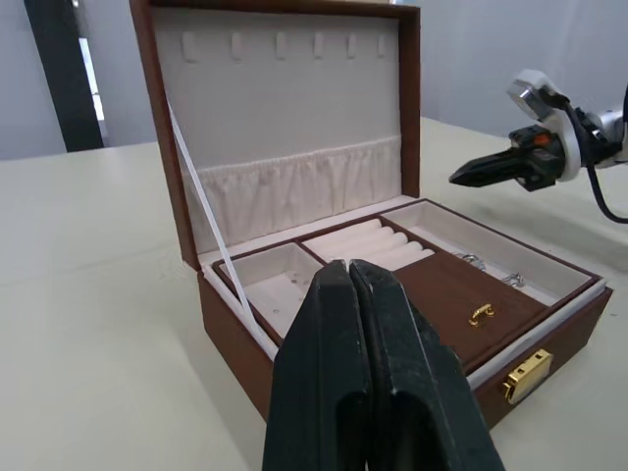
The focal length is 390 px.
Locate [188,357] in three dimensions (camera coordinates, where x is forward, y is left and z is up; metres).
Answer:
(0.273, 0.089, -0.087)

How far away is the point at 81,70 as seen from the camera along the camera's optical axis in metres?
0.679

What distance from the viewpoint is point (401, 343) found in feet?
0.210

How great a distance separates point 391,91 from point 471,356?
0.247 metres

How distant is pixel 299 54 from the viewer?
29.3 centimetres

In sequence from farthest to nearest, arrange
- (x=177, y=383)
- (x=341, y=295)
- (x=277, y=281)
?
(x=277, y=281)
(x=177, y=383)
(x=341, y=295)

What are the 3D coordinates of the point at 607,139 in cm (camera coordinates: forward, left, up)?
(35.9, -27.4, 8.9)

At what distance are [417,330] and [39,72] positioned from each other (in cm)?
80.2

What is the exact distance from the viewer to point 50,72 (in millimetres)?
653

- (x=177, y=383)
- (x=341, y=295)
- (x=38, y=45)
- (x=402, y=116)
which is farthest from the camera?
(x=38, y=45)

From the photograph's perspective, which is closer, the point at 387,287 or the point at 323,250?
the point at 387,287

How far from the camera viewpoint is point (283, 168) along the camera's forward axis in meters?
0.313

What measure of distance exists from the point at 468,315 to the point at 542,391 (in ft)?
0.281

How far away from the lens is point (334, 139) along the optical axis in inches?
13.21

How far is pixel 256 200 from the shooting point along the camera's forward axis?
0.307 m

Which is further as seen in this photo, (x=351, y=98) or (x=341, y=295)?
(x=351, y=98)

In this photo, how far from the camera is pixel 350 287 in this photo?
0.252 feet

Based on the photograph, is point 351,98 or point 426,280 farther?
point 351,98

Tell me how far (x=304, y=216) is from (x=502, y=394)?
198 mm

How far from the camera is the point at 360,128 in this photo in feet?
1.143

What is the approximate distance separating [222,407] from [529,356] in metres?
0.185

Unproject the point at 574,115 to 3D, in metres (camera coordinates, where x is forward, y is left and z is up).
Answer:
(0.353, -0.239, 0.110)

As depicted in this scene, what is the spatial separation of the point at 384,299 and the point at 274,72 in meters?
0.254
